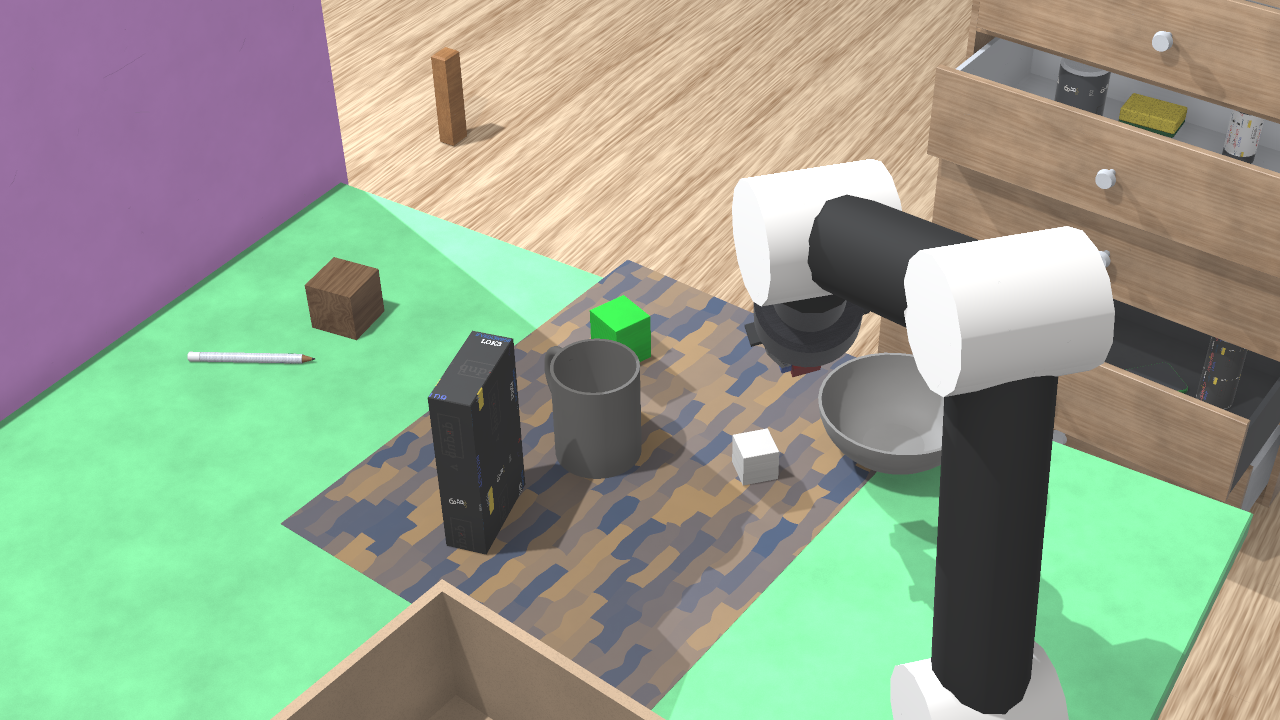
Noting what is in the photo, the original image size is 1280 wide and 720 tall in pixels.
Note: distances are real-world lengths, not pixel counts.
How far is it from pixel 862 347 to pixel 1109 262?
1.949 ft

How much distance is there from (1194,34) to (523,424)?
118.4 centimetres

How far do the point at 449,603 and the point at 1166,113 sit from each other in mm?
1643

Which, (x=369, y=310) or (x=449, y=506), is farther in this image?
(x=369, y=310)

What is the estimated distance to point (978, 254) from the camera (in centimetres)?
84.6

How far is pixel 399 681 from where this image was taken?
47.10 inches

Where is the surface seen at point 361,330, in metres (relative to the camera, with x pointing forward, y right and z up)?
(1.632, -0.280, 0.030)

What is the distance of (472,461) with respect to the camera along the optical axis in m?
1.323

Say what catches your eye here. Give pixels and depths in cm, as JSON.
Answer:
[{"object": "block", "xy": [623, 325], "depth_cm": 155.6}, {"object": "mug", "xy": [595, 419], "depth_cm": 141.9}]

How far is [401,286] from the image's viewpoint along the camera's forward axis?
169.9cm

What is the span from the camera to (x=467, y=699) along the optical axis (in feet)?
4.130

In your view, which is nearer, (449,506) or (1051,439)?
(1051,439)

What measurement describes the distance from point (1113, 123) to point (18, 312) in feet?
4.663

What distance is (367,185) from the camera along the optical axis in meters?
3.279

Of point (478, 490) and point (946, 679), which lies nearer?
point (946, 679)

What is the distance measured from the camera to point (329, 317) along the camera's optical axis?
1626 millimetres

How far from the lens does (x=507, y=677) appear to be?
47.12 inches

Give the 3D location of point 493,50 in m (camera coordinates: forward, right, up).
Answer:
(3.721, -0.336, 0.710)
